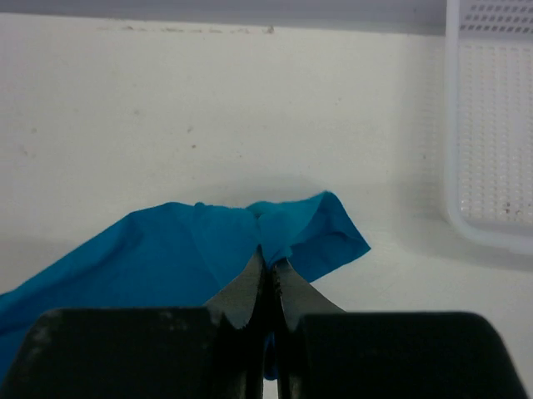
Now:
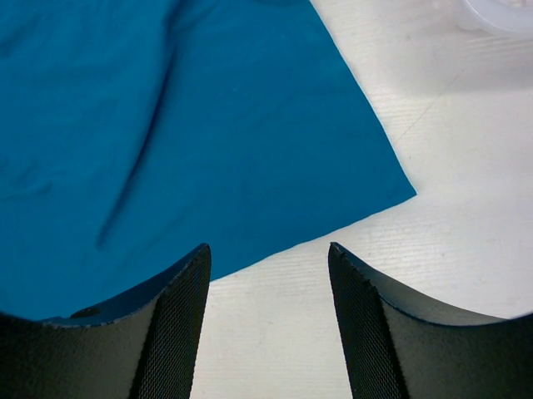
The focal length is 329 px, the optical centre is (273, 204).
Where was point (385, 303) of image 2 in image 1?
on the gripper
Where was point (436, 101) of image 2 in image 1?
[426, 259]
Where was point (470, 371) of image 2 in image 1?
on the gripper
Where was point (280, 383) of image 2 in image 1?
out of view
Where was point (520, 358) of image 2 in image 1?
on the gripper
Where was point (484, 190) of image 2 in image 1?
hidden
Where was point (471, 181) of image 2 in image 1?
hidden
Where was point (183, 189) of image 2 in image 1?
hidden
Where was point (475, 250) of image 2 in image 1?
hidden
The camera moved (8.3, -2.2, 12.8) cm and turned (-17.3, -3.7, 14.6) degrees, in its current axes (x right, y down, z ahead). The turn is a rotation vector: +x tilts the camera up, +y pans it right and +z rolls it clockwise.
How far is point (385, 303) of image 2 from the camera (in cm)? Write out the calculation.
Match in image 1: it moves with the camera, so can't triangulate
Estimated depth ≈ 8.3 cm
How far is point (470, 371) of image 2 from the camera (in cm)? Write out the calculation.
Match in image 1: it moves with the camera, so can't triangulate
Estimated depth ≈ 5.0 cm
